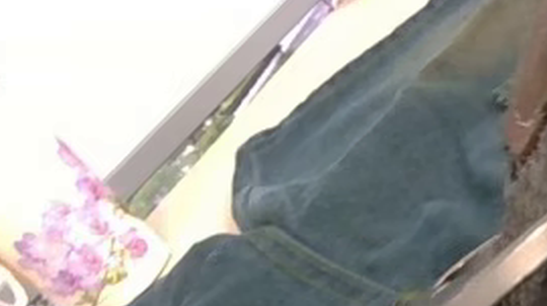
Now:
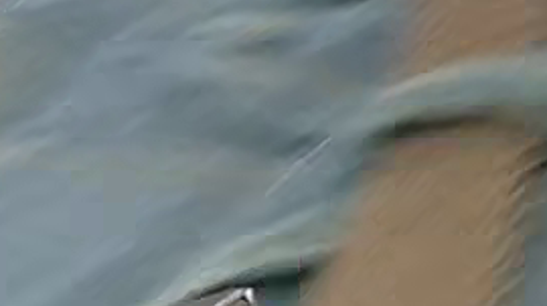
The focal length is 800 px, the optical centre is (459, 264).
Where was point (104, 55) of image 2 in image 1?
out of view
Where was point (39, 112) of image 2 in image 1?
out of view
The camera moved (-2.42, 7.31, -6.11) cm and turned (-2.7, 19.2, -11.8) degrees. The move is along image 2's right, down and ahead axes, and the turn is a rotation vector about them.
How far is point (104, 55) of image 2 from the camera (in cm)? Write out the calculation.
Same point in image 1: out of view, so can't triangulate
Depth ≈ 27.8 cm
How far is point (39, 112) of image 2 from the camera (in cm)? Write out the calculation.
Same point in image 1: out of view, so can't triangulate
Depth ≈ 26.1 cm
